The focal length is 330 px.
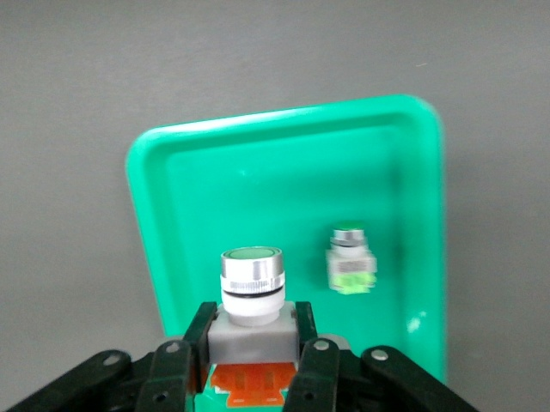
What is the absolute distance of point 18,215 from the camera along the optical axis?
318mm

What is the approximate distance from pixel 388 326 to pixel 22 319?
15.07 inches

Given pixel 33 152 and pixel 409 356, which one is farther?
pixel 409 356

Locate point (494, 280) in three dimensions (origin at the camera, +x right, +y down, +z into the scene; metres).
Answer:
(0.218, 0.071, 0.331)

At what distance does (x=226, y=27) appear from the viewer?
27.7 cm

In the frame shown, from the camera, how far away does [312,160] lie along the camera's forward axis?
30.2cm

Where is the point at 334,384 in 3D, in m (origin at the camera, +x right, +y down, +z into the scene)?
(0.016, 0.048, 0.090)

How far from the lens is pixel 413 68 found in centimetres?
28.3

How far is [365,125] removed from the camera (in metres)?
0.289

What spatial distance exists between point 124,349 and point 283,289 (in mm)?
293

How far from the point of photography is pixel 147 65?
0.932 ft

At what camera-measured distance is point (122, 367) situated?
4.20 inches

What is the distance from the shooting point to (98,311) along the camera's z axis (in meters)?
0.343

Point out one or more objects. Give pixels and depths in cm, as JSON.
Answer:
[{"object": "green button", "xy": [252, 287], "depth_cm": 13.3}, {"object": "green tray", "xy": [258, 172], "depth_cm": 30.5}]

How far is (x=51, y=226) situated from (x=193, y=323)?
26.2cm

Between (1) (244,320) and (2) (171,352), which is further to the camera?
(1) (244,320)

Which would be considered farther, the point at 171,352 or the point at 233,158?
the point at 233,158

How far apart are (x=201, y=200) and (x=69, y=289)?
0.170 meters
